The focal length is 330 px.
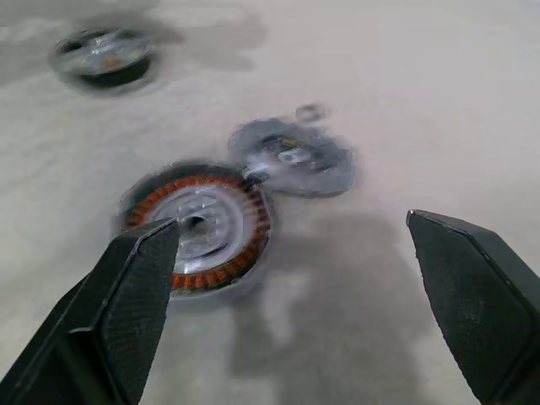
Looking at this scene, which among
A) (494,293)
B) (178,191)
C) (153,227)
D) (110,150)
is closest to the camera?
(494,293)

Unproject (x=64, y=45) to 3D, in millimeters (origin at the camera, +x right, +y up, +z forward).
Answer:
(-191, 149, 313)

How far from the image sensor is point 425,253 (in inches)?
3.70

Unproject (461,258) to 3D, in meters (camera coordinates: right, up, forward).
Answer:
(0.046, -0.013, 0.077)

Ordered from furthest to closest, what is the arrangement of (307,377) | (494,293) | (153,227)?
(307,377) → (153,227) → (494,293)

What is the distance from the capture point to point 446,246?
0.273 feet

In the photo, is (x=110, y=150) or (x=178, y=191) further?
(x=110, y=150)

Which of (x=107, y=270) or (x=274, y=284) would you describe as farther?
(x=274, y=284)

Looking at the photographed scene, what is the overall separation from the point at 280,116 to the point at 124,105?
0.138m

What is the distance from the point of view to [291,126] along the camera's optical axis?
0.841 ft

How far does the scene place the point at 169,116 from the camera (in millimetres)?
283

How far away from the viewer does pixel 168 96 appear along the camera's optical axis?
30.0cm

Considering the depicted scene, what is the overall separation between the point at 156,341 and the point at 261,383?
9.5cm

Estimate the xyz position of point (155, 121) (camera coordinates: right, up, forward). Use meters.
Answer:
(-0.093, 0.069, 0.280)

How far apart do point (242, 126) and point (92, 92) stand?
148 mm

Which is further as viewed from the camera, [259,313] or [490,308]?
[259,313]

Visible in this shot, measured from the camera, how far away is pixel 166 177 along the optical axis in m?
0.211

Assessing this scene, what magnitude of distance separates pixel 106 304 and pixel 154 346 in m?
0.026

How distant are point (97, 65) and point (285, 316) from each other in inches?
10.69

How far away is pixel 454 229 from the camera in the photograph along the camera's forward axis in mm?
80

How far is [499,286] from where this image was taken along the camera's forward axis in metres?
0.064

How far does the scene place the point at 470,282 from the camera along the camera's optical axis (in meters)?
0.073

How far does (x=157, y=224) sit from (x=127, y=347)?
3.5 centimetres
